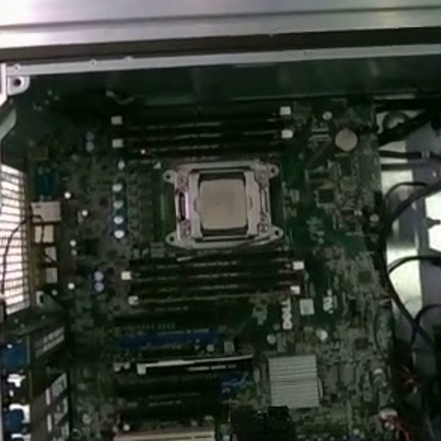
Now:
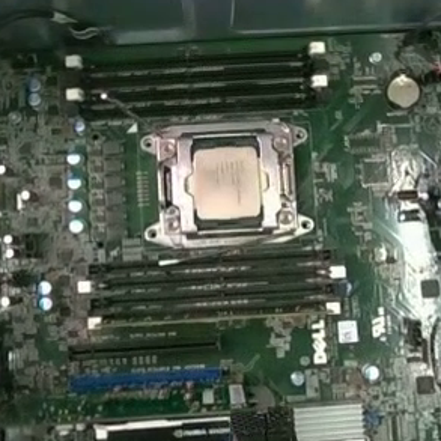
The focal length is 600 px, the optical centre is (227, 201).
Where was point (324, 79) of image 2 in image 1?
[290, 132]
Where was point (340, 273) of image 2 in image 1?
[300, 266]
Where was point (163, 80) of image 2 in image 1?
[178, 132]
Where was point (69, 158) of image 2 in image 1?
[114, 187]
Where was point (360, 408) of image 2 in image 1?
[314, 359]
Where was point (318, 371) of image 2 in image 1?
[286, 334]
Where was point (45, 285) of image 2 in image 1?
[98, 274]
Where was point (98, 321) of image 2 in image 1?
[136, 299]
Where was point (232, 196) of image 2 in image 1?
[227, 213]
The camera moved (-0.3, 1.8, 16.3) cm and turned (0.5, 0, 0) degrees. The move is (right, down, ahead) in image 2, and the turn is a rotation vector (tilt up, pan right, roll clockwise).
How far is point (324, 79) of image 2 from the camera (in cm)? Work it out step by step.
Same point in image 1: (290, 132)
Lens distortion: small
Corrected for the turn = (290, 132) rotated by (-0.5, 0, 0) degrees = (290, 137)
Disparity in y = 137 - 79 = 58 px
Pixels from centre = 137 - 201 = -64 px
Depth = (focal length × move down - pixels from centre × move ahead) / disparity = (600 × 1.8 - (-64) × 16.3) / 58 = (1080 - (-1043.2)) / 58 = 2123.2 / 58 = 36.6 cm
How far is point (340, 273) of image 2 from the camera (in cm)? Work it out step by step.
Same point in image 1: (300, 266)
Lens distortion: small
Corrected for the turn = (300, 266) rotated by (-0.5, 0, 0) degrees = (300, 271)
Disparity in x = 300 - 340 = -40 px
Pixels from centre = 300 - 227 = 73 px
Depth = (focal length × move right - pixels from centre × move ahead) / disparity = (600 × (-0.3) - 73 × 16.3) / (-40) = (-180 - 1189.9) / (-40) = -1369.9 / (-40) = 34.2 cm
